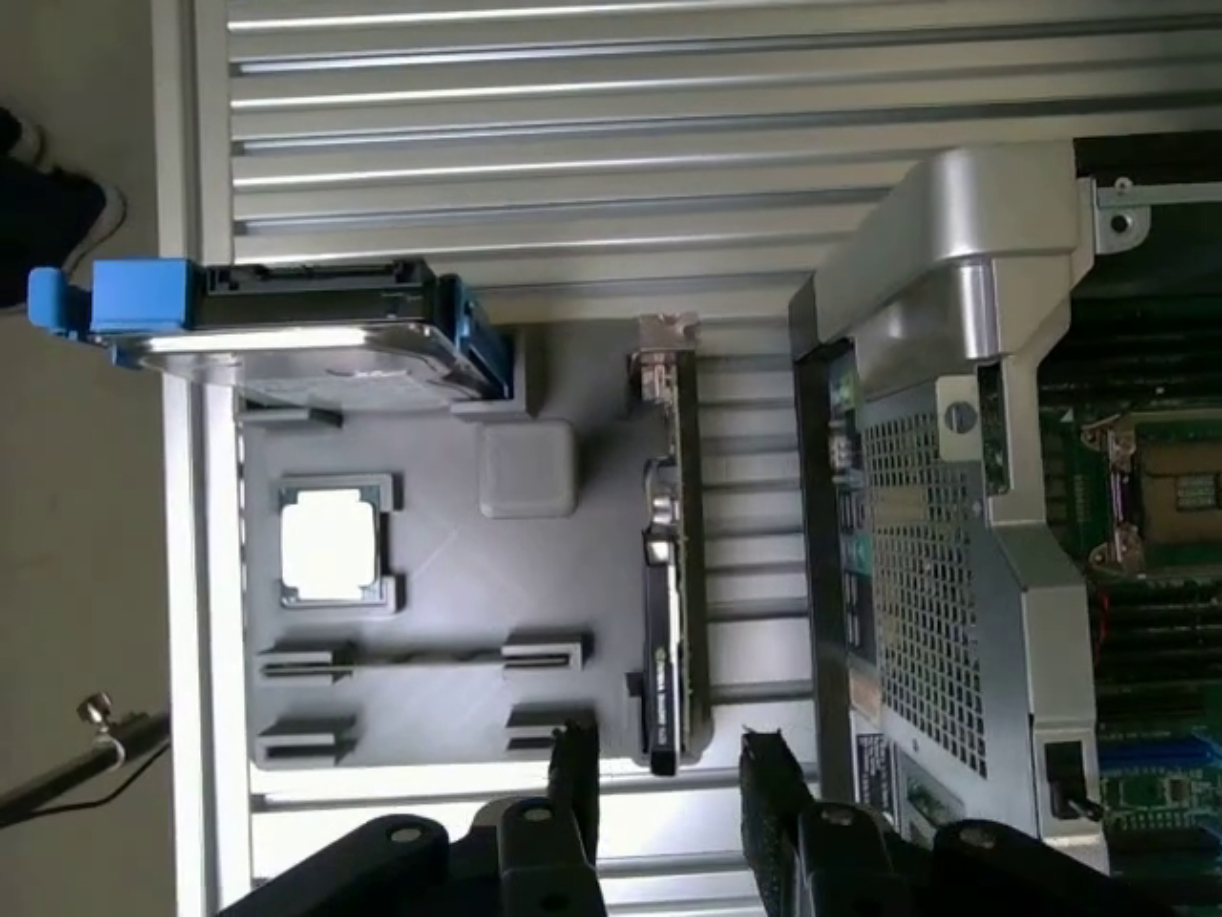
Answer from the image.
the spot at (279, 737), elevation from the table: 2.8 cm
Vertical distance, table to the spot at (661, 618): 8.2 cm
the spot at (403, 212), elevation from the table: 0.0 cm
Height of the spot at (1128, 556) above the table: 2.5 cm
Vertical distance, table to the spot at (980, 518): 15.2 cm
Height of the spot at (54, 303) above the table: 16.7 cm
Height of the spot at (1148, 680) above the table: 2.2 cm
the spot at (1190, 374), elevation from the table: 2.1 cm
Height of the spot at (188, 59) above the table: 0.0 cm
